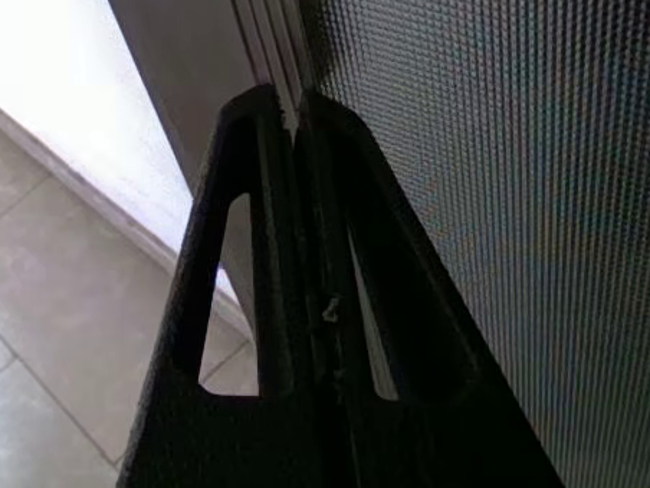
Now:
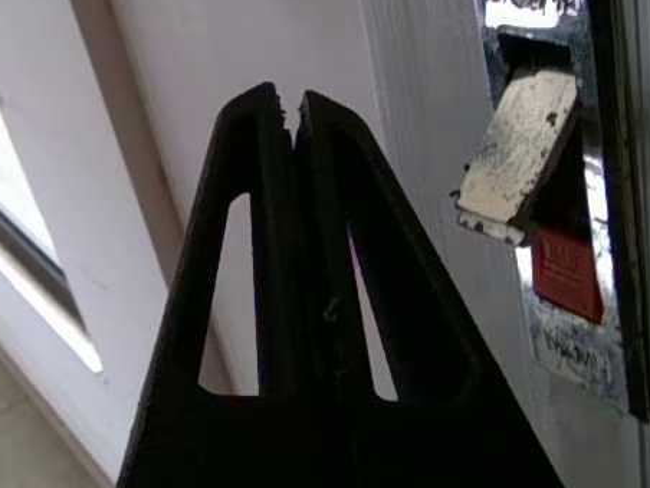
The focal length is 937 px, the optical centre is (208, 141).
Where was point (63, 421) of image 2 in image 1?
out of view
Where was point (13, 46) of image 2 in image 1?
out of view
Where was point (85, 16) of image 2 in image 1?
out of view
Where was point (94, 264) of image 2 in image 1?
out of view
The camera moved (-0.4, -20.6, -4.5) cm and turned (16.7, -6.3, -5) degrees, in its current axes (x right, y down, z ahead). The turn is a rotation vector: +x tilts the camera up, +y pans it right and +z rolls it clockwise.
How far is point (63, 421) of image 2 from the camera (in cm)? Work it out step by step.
Same point in image 1: out of view, so can't triangulate
Depth by eye ≈ 209.3 cm
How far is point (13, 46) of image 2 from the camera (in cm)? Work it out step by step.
Same point in image 1: out of view, so can't triangulate
Depth by eye ≈ 109.6 cm
